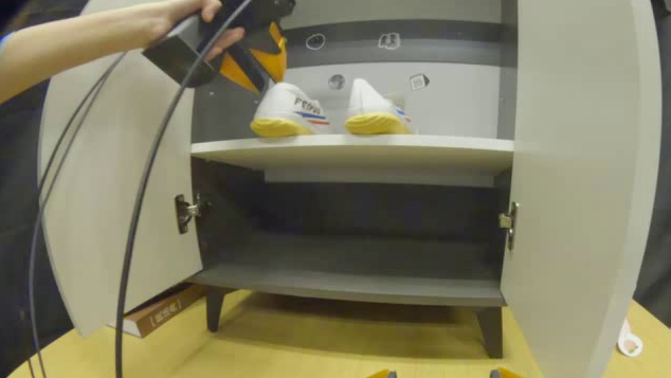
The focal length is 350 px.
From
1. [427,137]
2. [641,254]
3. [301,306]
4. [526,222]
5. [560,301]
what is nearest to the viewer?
[641,254]

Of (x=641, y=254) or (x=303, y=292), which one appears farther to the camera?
(x=303, y=292)

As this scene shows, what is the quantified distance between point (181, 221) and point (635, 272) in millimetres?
473

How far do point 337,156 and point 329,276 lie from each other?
176 mm

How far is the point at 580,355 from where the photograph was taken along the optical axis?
0.126 meters

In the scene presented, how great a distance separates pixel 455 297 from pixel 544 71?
27.7cm

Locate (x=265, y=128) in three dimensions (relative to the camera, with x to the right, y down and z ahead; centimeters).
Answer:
(-8.2, -7.7, 37.4)

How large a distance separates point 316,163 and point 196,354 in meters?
0.376

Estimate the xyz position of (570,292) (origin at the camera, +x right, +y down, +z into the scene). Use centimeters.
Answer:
(13.6, 6.7, 15.4)

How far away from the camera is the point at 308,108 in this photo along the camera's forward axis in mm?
388

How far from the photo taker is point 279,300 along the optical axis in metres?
0.572

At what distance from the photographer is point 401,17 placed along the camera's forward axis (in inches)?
22.30

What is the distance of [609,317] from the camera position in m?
0.109

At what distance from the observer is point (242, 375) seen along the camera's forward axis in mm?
359

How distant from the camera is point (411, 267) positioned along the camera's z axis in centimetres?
43.7

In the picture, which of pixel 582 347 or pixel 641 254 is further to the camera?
pixel 582 347

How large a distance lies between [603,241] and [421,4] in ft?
2.006

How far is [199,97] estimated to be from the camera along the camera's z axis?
447mm

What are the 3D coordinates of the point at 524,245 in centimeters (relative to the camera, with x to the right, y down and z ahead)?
(16.7, 5.4, 26.4)

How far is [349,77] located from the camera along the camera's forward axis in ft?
1.983

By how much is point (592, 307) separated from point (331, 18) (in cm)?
66.4

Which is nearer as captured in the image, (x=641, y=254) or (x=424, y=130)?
(x=641, y=254)

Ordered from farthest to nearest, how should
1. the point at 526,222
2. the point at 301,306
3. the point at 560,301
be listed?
the point at 301,306 > the point at 526,222 > the point at 560,301
